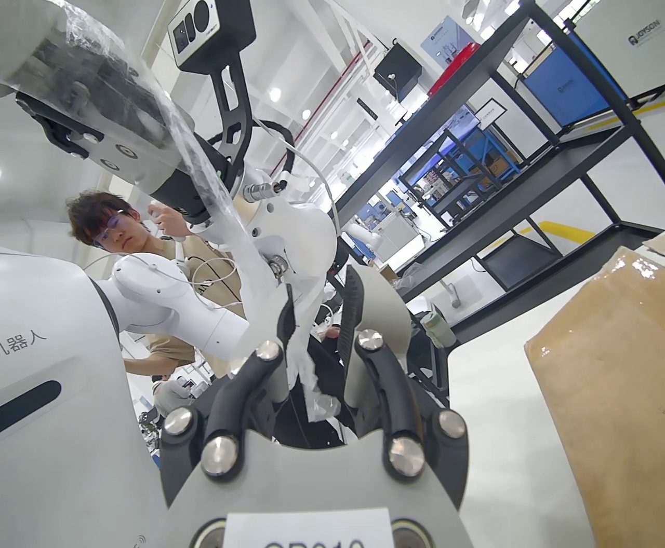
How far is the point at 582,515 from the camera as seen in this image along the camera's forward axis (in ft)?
0.706

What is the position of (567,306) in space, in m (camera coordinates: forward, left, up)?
(0.218, -0.222, -0.028)

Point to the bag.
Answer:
(248,258)

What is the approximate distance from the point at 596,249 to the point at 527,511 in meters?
0.840

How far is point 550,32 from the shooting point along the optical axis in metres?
0.428

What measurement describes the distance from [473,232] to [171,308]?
0.793 m

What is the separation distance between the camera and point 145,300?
399 millimetres

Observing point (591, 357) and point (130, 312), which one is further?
point (130, 312)

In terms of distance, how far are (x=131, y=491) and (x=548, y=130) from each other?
126.2 cm

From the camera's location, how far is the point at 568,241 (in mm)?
1477

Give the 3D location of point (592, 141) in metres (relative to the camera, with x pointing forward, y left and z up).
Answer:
(0.559, -0.665, 0.338)

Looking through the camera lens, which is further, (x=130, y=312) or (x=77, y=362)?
(x=130, y=312)

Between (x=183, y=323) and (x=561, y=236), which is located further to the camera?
(x=561, y=236)

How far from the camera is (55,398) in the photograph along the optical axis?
24.1 cm

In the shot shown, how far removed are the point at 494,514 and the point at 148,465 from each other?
1.441 ft

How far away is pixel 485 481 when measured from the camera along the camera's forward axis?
0.321 m

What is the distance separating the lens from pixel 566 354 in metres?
0.196

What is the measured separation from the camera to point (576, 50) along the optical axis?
0.421 meters
